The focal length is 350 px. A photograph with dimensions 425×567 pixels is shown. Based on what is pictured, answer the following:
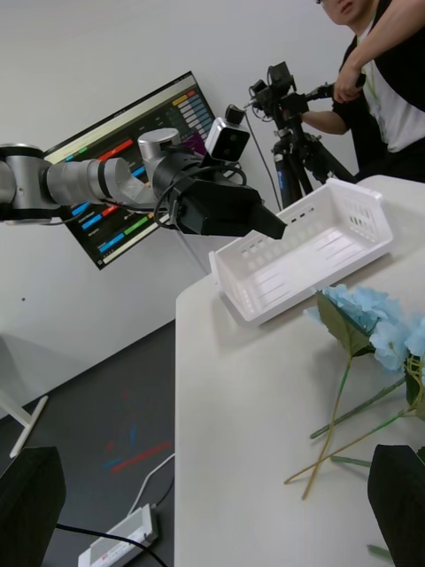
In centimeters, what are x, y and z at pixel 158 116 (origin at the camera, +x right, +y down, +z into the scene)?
(-28.9, -99.4, 204.6)

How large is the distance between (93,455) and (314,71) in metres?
2.782

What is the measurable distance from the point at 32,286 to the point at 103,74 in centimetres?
158.6

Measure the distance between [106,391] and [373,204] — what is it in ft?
7.908

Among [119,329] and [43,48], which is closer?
[43,48]

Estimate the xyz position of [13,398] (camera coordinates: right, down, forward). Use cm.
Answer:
(-175.7, 102.8, 312.1)

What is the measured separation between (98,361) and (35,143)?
1.782 meters

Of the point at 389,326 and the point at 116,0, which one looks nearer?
the point at 389,326

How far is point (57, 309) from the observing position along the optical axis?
2.780 meters

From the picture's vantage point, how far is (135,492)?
165.5 centimetres

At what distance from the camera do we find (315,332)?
0.628 metres

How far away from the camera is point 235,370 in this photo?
66.7cm

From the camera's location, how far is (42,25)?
1.987m

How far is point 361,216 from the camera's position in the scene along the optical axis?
2.469ft

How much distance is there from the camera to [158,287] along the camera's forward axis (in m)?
2.786

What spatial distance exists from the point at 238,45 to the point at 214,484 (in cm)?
242.1

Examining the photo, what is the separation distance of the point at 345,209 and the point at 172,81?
1.693 meters

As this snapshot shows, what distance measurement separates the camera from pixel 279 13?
208.2cm

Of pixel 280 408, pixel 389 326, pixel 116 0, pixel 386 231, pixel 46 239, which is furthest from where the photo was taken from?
pixel 46 239

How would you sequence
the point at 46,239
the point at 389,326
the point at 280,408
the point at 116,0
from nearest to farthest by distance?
the point at 389,326
the point at 280,408
the point at 116,0
the point at 46,239

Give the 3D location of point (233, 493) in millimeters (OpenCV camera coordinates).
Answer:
(34, 278, 461)

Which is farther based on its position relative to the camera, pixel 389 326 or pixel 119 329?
pixel 119 329

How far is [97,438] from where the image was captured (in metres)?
2.171
